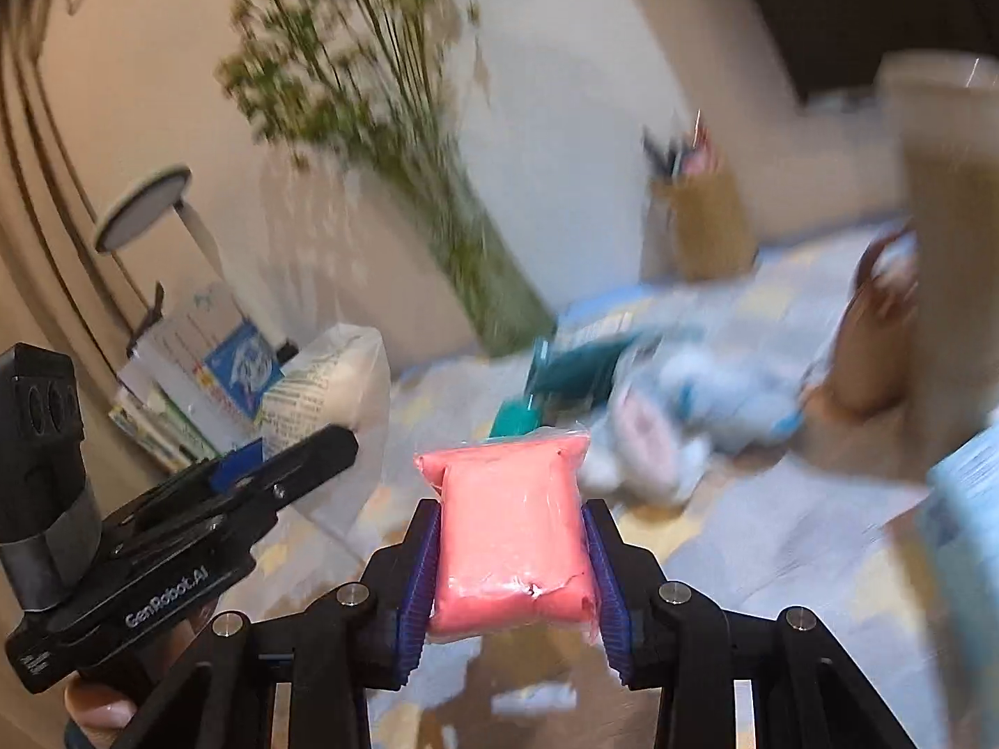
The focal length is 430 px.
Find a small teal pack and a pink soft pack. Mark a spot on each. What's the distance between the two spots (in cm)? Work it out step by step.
Small teal pack: at (513, 415), depth ≈ 33.5 cm
Pink soft pack: at (513, 534), depth ≈ 10.2 cm
Difference in the image plane ≈ 2.2 cm
Depth difference = 33.5 - 10.2 = 23.3 cm
Straight-line distance = sqrt(difference in the image plane^2 + depth difference^2) = sqrt(2.2^2 + 23.3^2) = 23.4 cm
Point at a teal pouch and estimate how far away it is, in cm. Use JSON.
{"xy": [572, 366], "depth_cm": 30.0}
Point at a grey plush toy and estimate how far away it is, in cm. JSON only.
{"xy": [703, 402], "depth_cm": 21.1}
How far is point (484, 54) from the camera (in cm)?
35.2
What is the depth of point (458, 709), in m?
0.19
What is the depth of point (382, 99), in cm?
33.0
